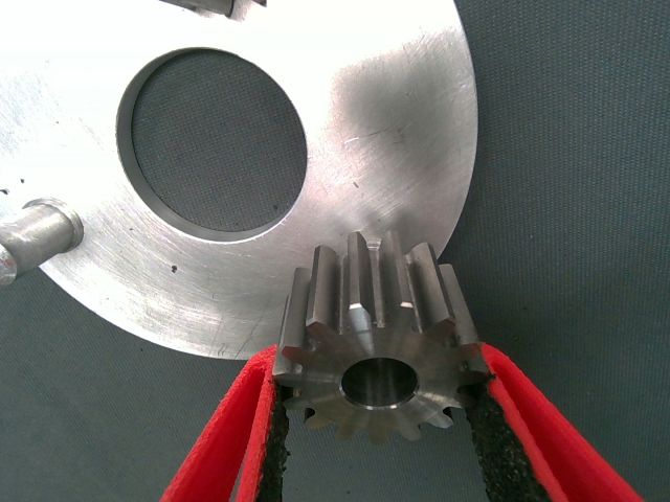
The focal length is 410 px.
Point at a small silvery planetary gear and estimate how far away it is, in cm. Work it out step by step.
Location: (378, 355)
Edges: (275, 377), (465, 305)
Size in the image = √((465 - 275)² + (377 - 305)²) = 203 px
True size ≈ 4.0 cm
Distance = focal length · true size / size in the image = 410 · 4.0 / 203 = 8.1 cm
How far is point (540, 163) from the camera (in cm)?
10.9
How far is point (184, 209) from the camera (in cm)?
11.6
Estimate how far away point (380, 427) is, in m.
0.086
